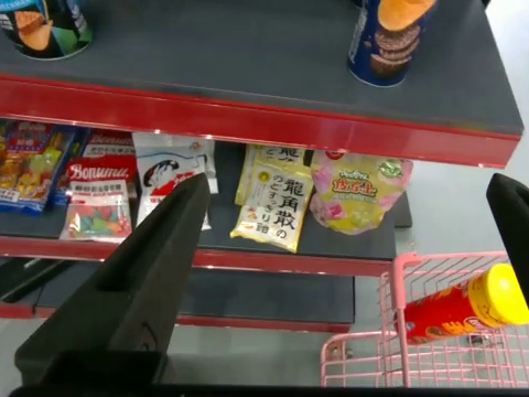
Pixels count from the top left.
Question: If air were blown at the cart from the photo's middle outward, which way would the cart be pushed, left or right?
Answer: right

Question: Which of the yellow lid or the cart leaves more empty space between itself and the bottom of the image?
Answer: the yellow lid

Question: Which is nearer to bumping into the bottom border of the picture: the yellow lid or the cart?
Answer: the cart

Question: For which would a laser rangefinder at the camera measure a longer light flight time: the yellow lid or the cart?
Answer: the cart

